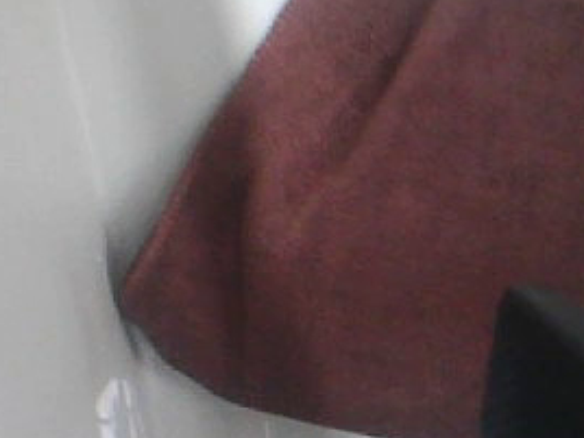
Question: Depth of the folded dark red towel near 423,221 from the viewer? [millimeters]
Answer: Roughly 349 millimeters.

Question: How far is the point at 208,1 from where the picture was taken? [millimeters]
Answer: Roughly 380 millimeters.

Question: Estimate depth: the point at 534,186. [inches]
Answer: Roughly 13.8 inches.

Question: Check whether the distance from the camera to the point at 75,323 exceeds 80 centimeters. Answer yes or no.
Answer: No.

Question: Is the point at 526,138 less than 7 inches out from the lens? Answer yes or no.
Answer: No.

